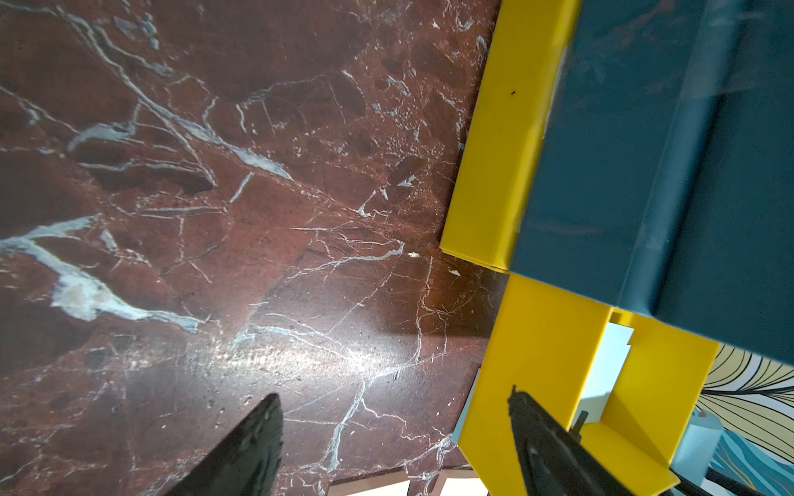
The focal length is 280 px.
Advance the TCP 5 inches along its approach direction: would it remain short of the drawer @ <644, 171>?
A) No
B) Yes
A
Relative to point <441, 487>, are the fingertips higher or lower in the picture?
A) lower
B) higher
B
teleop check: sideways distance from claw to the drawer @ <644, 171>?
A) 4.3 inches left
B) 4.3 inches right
B
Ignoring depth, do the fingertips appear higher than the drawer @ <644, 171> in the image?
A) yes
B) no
B
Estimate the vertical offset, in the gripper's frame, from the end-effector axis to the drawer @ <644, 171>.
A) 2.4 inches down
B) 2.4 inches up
B
